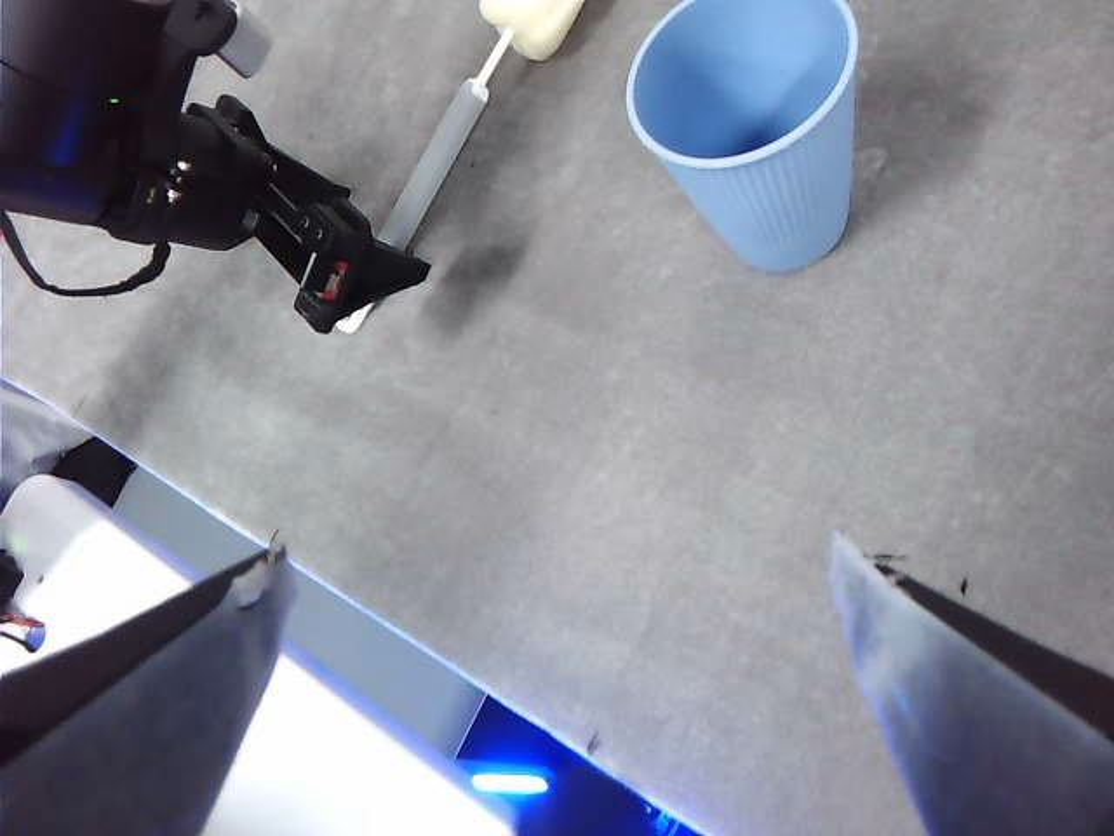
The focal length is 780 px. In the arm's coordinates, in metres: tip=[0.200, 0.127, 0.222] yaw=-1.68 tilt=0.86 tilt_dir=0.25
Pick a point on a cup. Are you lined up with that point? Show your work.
Cup: at (752, 129)
Spot straight below the gripper: (767, 684)
Error right in the image: about 0.023 m
Error up in the image: about 0.231 m
Image right, in the arm's axes = (cos(yaw), sin(yaw)) = (cos(-1.68), sin(-1.68)) = (-0.109, -0.994)
Image up, in the arm's axes = (-sin(yaw), cos(yaw)) = (0.994, -0.109)
Move = error right * image right + error up * image up = 0.023 * (-0.109, -0.994) + 0.231 * (0.994, -0.109) = (0.227, -0.048) m
New position = tip + move = (0.200, 0.127) + (0.227, -0.048) = (0.427, 0.079) m
Length of the move = sqrt(0.227^2 + (-0.048)^2) = 0.232 m
Lined up (within 0.02 m)? 0.232 >= 0.02, so no
